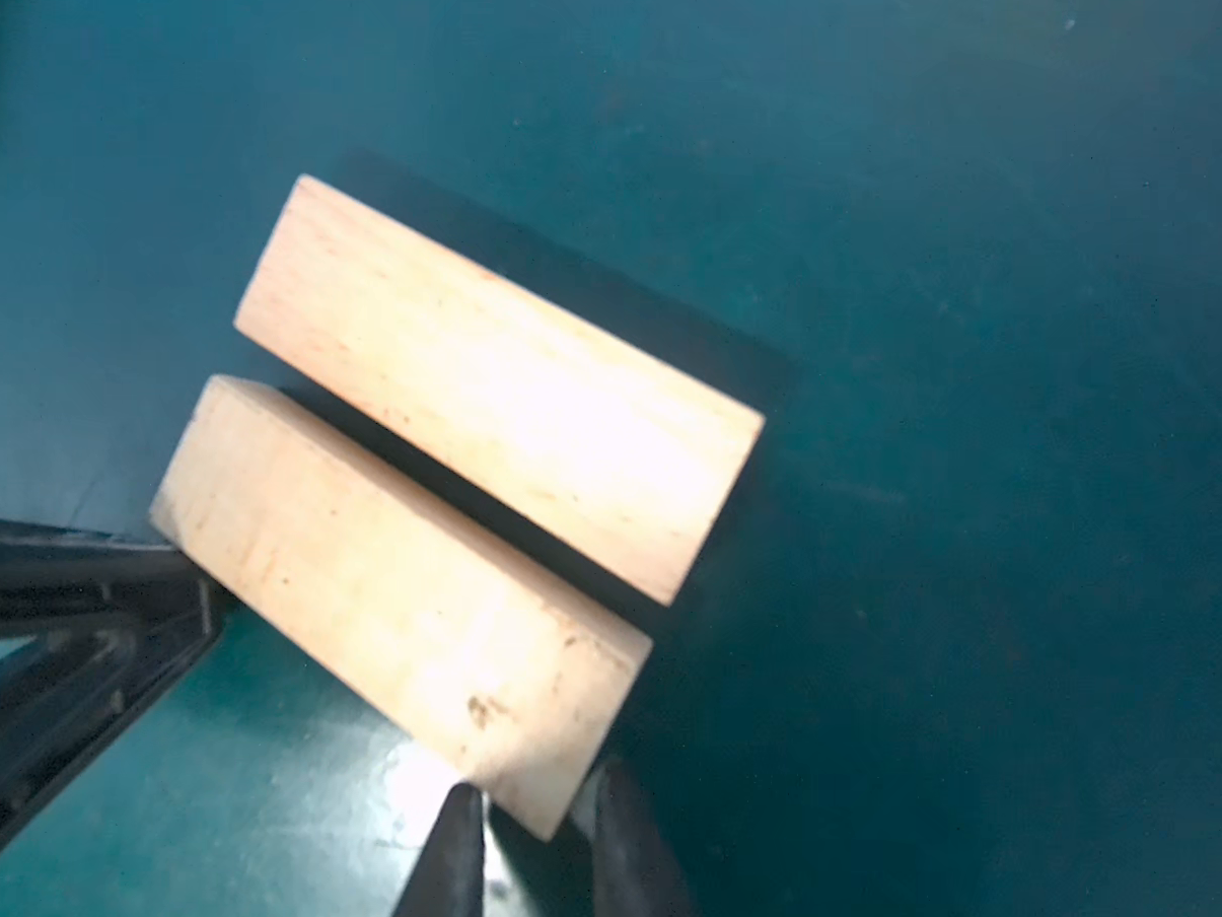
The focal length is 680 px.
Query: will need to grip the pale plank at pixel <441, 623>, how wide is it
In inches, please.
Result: 1.1
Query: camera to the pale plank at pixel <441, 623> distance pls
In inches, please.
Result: 3.5
